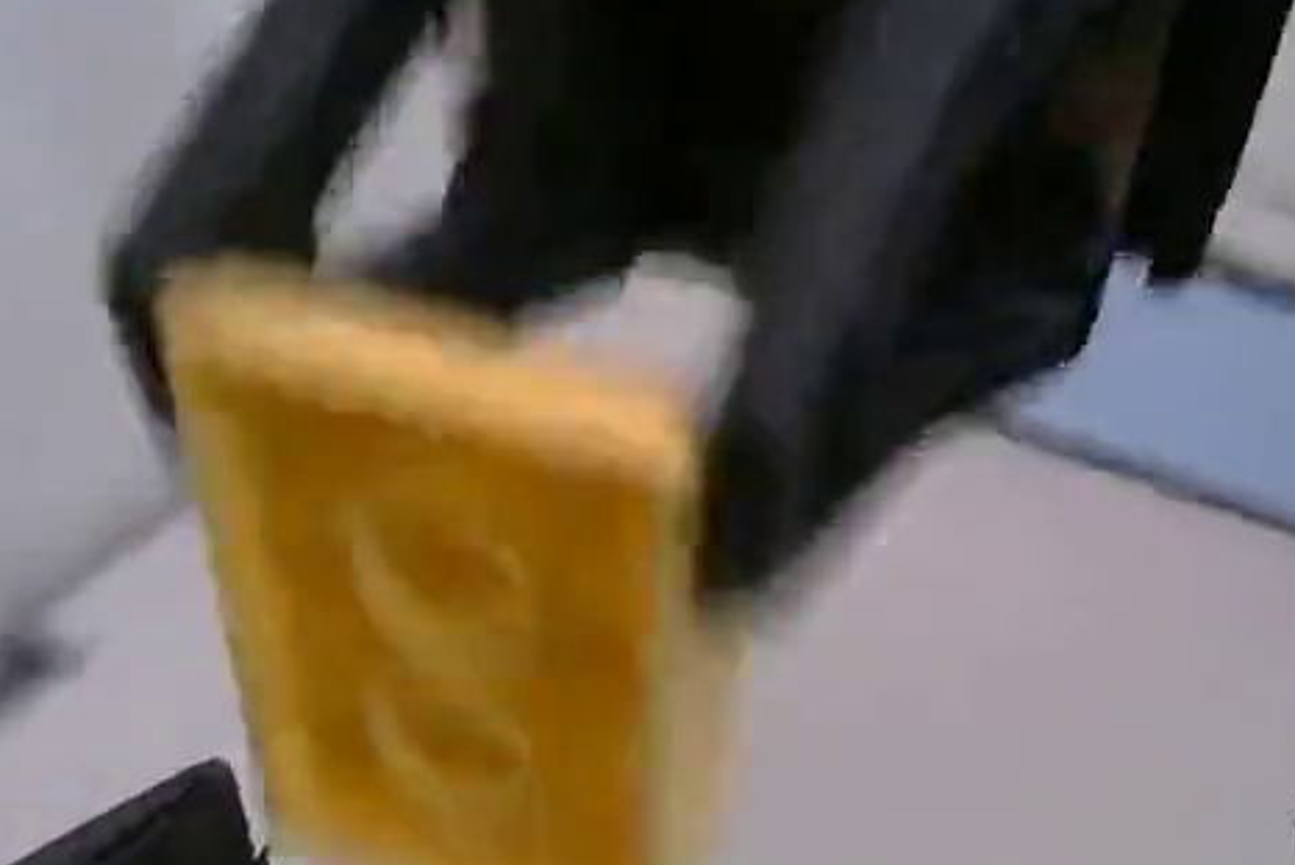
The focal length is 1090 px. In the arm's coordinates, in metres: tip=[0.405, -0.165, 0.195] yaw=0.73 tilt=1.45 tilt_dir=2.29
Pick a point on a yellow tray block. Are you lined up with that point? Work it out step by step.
Yellow tray block: at (454, 510)
Spot straight below the gripper: (782, 816)
Error right in the picture ≈ -0.021 m
Error up in the picture ≈ -0.015 m (measured in the arm's xy plane; from this camera angle, the point appears above the landing spot)
Picture right, in the arm's axes = (cos(yaw), sin(yaw)) = (cos(0.73), sin(0.73)) = (0.745, 0.667)
Picture up, in the arm's axes = (-sin(yaw), cos(yaw)) = (-0.667, 0.745)
Move = error right · picture right + error up · picture up = -0.021 · (0.745, 0.667) + (-0.015) · (-0.667, 0.745) = (-0.006, -0.025) m
Target = tip + move = (0.405, -0.165) + (-0.006, -0.025) = (0.399, -0.190) m
Distance to move = √((-0.006)² + (-0.025)²) = 0.026 m
Lined up (within 0.02 m)? 0.026 ≥ 0.02, so no
